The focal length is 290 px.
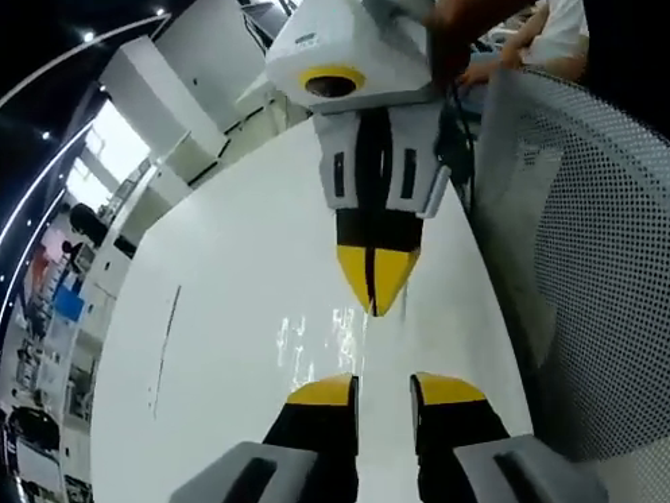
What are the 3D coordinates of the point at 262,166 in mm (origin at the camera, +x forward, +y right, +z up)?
(697, -192, 215)

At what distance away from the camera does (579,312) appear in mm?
146

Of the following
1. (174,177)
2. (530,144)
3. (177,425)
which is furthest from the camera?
(174,177)

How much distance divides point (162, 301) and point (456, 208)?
66.9cm

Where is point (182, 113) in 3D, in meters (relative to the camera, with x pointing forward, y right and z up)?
(3.677, -2.510, 2.100)

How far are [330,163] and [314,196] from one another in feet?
1.02

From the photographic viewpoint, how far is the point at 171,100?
137.94 inches

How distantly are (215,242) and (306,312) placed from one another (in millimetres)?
357

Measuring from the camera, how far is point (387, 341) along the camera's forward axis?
26.7 centimetres

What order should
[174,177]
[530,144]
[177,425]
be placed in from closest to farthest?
[530,144] → [177,425] → [174,177]

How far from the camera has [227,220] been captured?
62.4 centimetres

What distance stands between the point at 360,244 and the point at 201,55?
5.60m

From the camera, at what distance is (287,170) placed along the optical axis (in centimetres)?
60.0

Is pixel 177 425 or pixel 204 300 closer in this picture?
pixel 177 425

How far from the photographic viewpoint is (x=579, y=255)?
144 mm

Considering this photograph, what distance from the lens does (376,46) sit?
0.09 meters

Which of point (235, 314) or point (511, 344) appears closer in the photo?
point (511, 344)

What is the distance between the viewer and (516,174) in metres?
0.21

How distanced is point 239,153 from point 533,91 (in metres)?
4.04

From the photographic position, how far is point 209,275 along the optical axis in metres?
0.53

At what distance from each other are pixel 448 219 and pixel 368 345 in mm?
168

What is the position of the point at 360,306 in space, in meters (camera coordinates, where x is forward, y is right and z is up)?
(0.307, 0.027, -0.060)

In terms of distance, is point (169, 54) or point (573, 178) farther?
point (169, 54)
